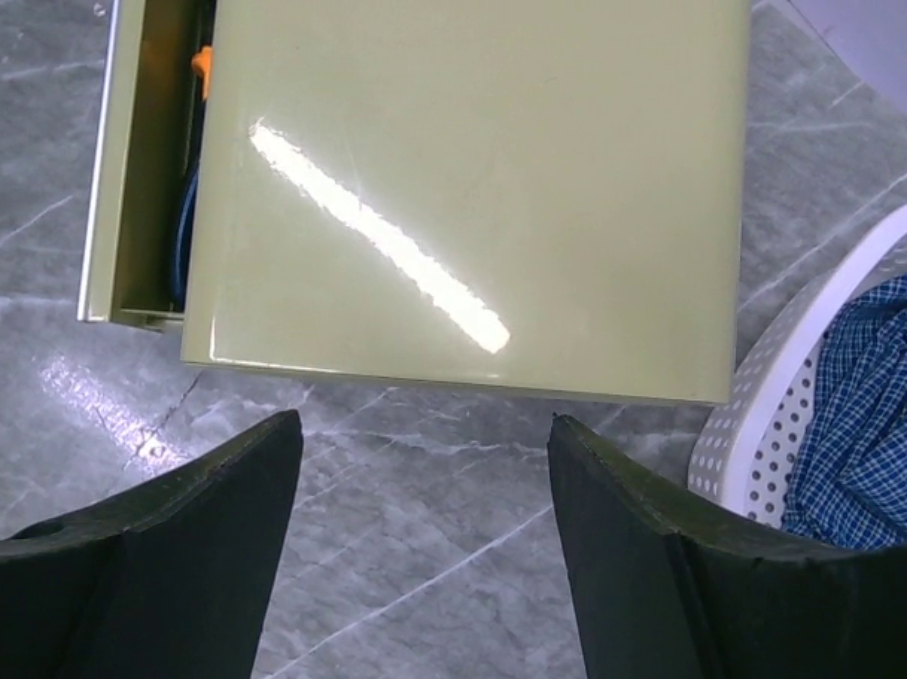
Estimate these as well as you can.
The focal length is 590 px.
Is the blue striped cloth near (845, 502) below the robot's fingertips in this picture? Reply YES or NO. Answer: YES.
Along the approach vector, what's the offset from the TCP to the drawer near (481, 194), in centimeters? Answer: Approximately 4.6 cm.
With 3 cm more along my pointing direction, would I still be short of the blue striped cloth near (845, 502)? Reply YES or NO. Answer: YES
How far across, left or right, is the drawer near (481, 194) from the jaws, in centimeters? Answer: 1.5 cm to the right, approximately.
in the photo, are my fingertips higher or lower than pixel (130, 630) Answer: In the photo, the fingertips appear higher than pixel (130, 630).
